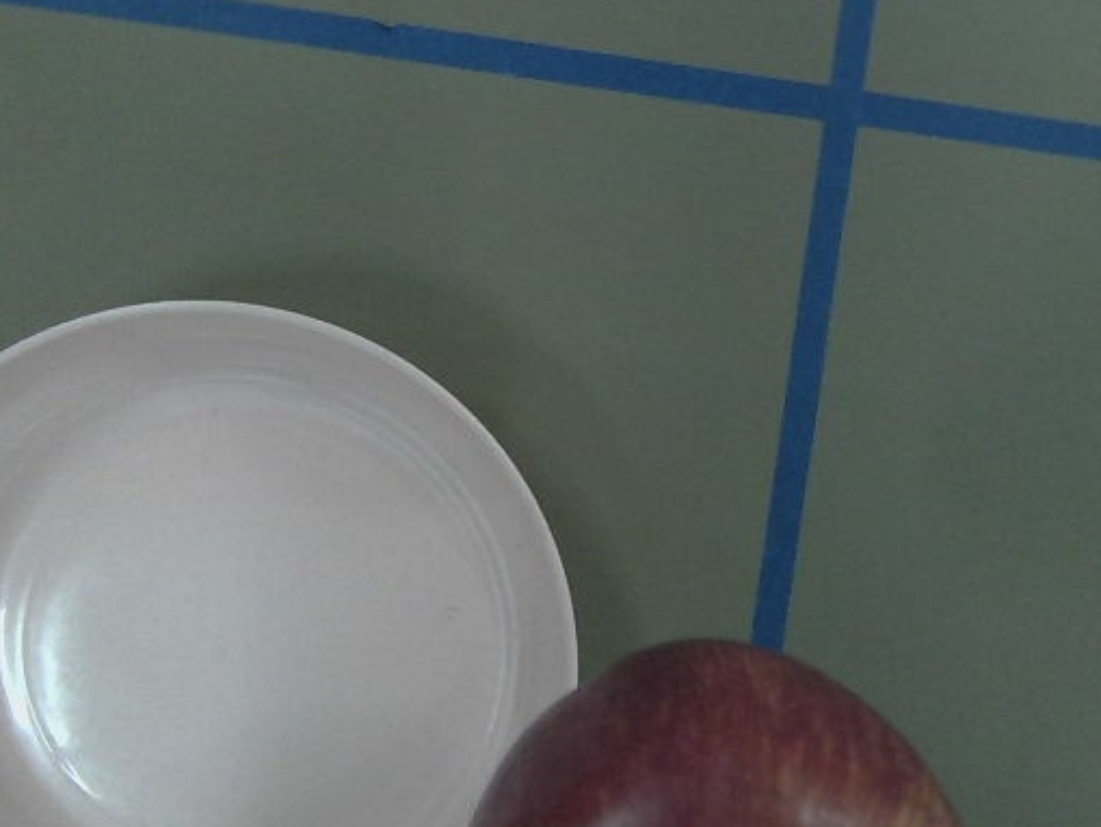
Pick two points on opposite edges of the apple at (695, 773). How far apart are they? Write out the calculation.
Real size ≈ 7.0 cm
Endpoints: (496, 773), (931, 773)
Size in pixels = 931 − 496 = 435 px
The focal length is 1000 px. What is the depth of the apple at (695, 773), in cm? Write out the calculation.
Distance = focal length × real size / size in pixels = 1000 × 7.0 / 435 = 16.1 cm
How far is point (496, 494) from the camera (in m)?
0.29
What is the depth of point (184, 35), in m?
0.29
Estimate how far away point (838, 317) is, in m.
0.30
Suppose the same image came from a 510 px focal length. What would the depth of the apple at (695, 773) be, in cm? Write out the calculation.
Distance = focal length × real size / size in pixels = 510 × 7.0 / 435 = 8.2 cm
